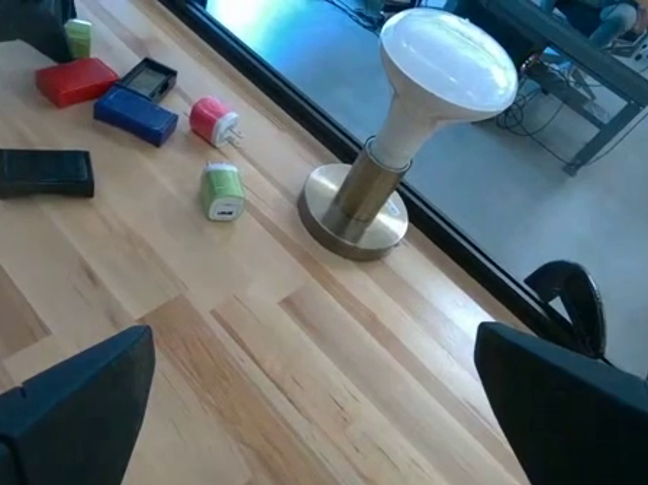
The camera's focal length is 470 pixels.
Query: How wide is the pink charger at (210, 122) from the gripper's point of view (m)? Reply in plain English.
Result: I'd say 0.045 m.
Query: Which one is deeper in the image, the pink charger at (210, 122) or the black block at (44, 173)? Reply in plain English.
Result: That's the pink charger.
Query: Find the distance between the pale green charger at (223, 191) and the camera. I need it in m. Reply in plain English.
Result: Roughly 0.356 m.
